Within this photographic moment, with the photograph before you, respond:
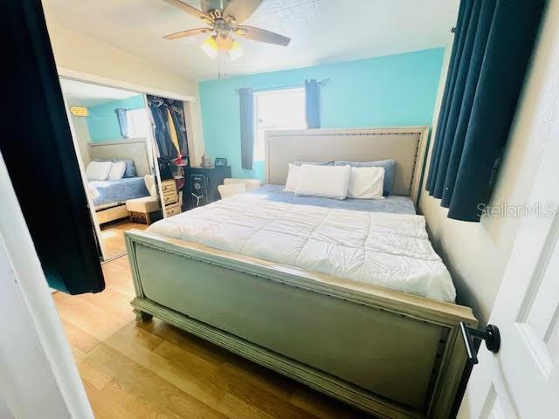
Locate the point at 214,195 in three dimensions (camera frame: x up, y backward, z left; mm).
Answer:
(251, -3902, 1132)

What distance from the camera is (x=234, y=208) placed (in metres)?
1.84

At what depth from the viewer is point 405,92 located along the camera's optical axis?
2674 mm

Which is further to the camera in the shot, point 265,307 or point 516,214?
point 265,307

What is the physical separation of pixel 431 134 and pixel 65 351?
3.12 metres

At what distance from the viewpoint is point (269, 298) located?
3.78 feet

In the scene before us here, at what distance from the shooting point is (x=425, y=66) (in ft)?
8.30

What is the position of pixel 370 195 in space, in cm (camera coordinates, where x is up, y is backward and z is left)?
(15, -233, -95)

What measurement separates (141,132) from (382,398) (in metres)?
3.85

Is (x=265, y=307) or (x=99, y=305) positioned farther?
(x=99, y=305)

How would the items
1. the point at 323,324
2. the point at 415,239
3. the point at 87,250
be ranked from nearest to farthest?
the point at 87,250
the point at 323,324
the point at 415,239

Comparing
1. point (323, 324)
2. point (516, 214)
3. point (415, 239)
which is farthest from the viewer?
point (415, 239)

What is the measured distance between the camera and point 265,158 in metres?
3.22

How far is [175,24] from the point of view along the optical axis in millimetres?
2107

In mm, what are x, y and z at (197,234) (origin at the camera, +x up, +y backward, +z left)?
(-153, -1376, 501)

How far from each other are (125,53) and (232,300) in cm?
320

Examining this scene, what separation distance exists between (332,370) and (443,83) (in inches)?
109

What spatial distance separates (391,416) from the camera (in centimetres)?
98

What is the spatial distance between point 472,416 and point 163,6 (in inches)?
116

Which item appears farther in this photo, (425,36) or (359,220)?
(425,36)

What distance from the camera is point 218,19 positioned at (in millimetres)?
1626

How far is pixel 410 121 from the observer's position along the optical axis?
273cm

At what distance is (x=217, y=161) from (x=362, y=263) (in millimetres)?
3519
